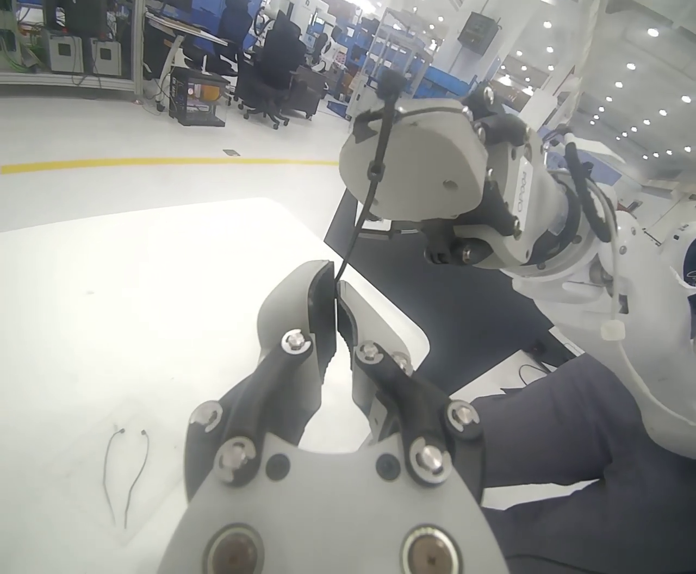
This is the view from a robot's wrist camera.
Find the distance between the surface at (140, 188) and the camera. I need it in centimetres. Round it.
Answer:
158 cm
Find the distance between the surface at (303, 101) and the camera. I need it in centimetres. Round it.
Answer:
380 cm
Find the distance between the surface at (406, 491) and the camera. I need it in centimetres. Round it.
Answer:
5 cm
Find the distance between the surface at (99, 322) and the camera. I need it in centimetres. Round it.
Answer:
34 cm
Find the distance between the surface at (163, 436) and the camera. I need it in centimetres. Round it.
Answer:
28 cm
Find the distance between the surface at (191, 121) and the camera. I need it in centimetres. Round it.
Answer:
243 cm
